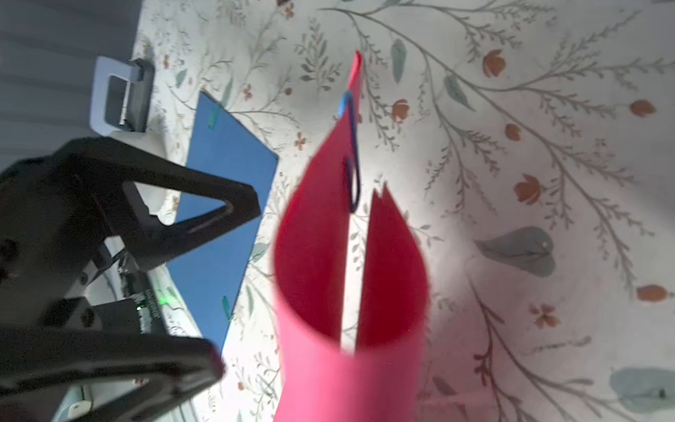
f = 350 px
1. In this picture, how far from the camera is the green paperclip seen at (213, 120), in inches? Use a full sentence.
Seen from the camera, the green paperclip seen at (213, 120) lies at a depth of 13.4 inches.
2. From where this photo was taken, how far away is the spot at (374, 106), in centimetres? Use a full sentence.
The distance between the lens and the spot at (374, 106) is 20.4 centimetres.
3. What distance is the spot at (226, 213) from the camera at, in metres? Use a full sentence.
From where the picture was taken, the spot at (226, 213) is about 0.179 metres away.
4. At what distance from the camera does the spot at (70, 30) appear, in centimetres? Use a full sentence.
From the lens, the spot at (70, 30) is about 50.2 centimetres away.
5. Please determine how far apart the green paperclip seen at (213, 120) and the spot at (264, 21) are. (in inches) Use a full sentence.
The 3D distance between the green paperclip seen at (213, 120) and the spot at (264, 21) comes to 4.2 inches.
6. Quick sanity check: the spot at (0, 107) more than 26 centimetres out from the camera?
Yes.
